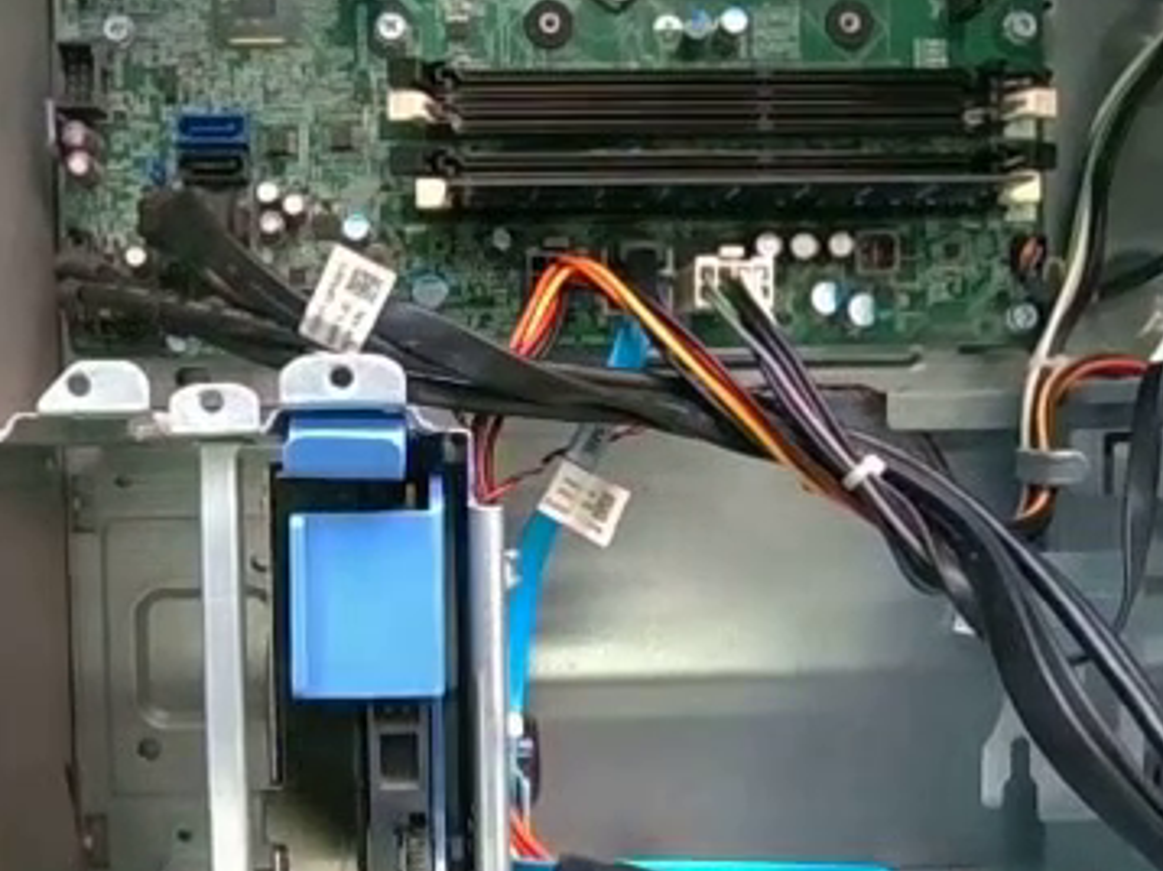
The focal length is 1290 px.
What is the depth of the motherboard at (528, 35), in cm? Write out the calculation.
Actual span ~ 24.4 cm
Edge pixels: (60, 35), (1044, 35)
Apparent span = 1044 - 60 = 984 px
Depth = focal length * actual span / apparent span = 1290 * 24.4 / 984 = 32.0 cm
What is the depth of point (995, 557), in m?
0.253
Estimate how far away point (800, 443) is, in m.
0.272
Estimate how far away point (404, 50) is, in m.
0.315
